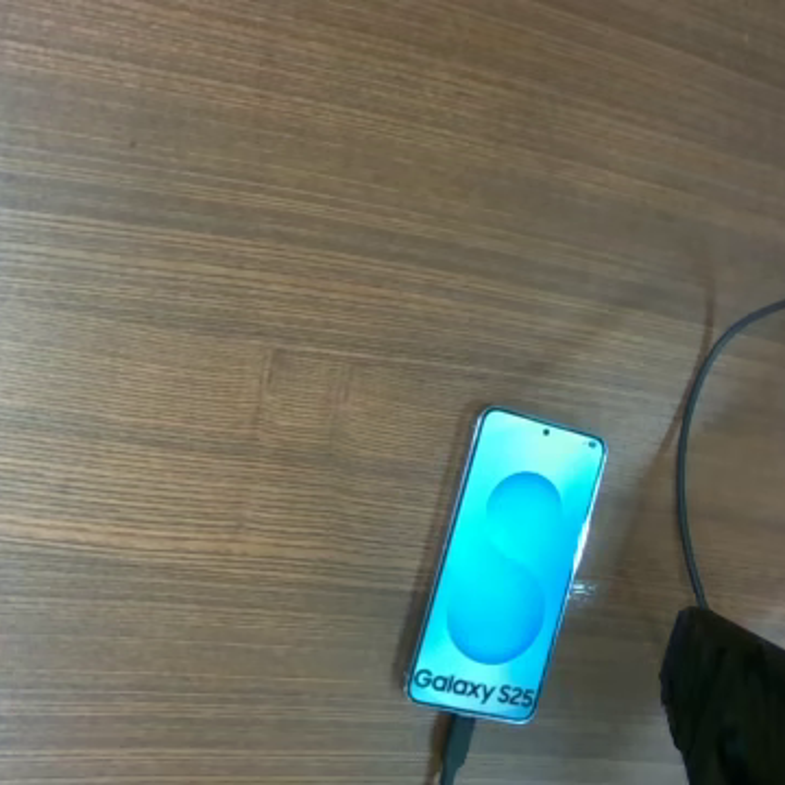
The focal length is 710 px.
<question>State the distance between the gripper fingertips and the phone at pixel (530,482).
A: 16.5 cm B: 10.3 cm C: 26.5 cm</question>
<answer>C</answer>
